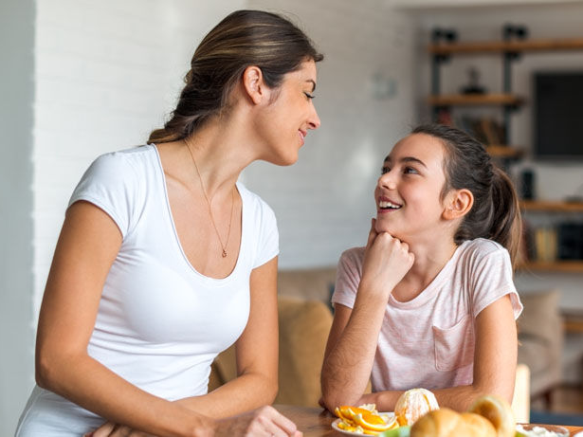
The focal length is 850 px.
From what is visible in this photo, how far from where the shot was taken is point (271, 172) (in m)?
4.55

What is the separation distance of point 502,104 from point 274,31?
17.1 feet

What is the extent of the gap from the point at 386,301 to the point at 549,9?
5285mm

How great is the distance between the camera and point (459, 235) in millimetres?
1716

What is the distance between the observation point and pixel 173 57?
3.55 metres

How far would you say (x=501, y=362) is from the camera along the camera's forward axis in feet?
4.80

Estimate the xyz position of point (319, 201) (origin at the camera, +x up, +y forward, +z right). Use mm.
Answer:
(103, 5132, 171)

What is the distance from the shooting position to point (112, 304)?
4.49 feet

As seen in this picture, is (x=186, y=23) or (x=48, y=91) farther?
(x=186, y=23)

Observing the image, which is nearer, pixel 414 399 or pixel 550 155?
pixel 414 399

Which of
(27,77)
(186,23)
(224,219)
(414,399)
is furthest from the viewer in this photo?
(186,23)

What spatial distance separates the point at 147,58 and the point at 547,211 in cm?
381

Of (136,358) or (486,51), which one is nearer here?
(136,358)

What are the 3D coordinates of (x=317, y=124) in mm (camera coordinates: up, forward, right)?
(167, 1519, 46)

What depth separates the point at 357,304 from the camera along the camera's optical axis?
1560 millimetres

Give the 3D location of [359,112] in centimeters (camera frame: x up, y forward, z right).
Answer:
(70, 563, 45)

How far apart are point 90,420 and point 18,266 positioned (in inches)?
67.6

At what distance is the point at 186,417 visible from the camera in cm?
124

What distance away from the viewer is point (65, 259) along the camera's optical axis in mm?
1270

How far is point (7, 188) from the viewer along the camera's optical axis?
298 centimetres

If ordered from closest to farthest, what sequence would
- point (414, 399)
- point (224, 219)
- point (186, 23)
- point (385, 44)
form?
point (414, 399)
point (224, 219)
point (186, 23)
point (385, 44)

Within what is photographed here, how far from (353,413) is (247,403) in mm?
295

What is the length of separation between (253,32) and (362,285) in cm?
49
